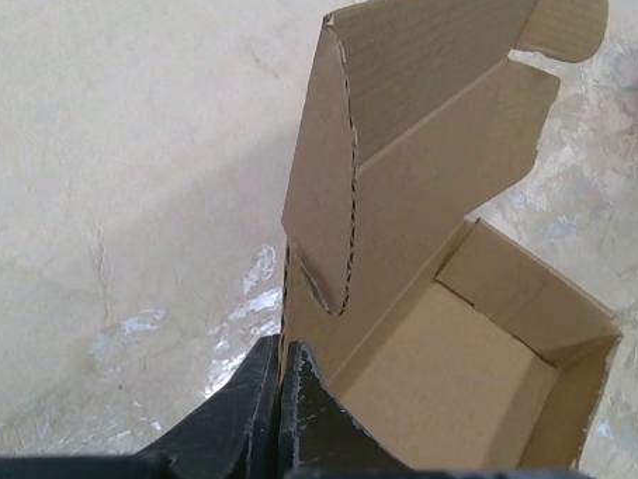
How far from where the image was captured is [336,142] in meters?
0.126

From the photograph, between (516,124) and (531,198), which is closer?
(516,124)

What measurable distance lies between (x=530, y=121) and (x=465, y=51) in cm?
11.0

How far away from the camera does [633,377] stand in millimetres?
332

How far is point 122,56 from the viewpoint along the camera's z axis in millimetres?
367

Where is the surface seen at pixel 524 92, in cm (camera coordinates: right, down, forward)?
(9.8, -7.0, 26.4)

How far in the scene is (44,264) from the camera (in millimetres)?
313

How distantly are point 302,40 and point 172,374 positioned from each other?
0.243m

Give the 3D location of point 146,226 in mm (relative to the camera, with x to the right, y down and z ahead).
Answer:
(-103, -7, 328)

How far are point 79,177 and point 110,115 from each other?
1.83 inches

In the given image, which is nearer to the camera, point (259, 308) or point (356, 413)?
point (356, 413)

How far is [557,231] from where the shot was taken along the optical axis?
0.361 metres

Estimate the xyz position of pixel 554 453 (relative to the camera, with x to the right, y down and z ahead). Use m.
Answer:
(0.118, 0.107, 0.270)

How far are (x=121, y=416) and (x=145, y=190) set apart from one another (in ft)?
0.439

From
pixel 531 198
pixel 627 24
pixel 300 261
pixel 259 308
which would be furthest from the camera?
pixel 627 24

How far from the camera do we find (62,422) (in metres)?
0.284

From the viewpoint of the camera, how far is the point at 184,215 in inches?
13.12

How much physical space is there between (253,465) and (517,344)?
277 millimetres

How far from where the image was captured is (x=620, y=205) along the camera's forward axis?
0.374 meters

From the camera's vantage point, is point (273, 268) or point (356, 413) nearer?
point (356, 413)

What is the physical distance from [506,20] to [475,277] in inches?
5.88

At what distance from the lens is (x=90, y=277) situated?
313mm

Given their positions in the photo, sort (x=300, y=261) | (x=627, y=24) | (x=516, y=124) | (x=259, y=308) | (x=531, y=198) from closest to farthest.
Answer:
(x=300, y=261)
(x=516, y=124)
(x=259, y=308)
(x=531, y=198)
(x=627, y=24)
